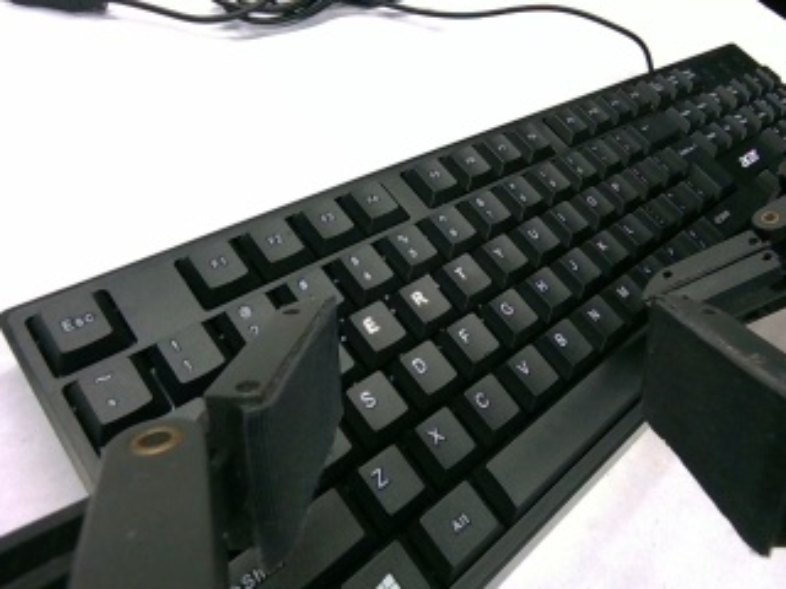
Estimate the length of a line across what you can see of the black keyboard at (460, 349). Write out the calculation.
True span: about 13.4 cm
Endpoints: (393, 168), (530, 536)
Apparent span = sqrt((530 - 393)^2 + (536 - 168)^2) = 393 px
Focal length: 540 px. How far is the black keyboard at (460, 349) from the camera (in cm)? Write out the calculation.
Depth = focal length * true span / apparent span = 540 * 13.4 / 393 = 18.4 cm
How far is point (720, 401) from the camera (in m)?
0.077
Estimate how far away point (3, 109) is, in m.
0.191
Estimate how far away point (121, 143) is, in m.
0.197
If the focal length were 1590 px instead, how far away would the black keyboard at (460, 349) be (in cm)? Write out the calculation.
Depth = focal length * true span / apparent span = 1590 * 13.4 / 393 = 54.2 cm
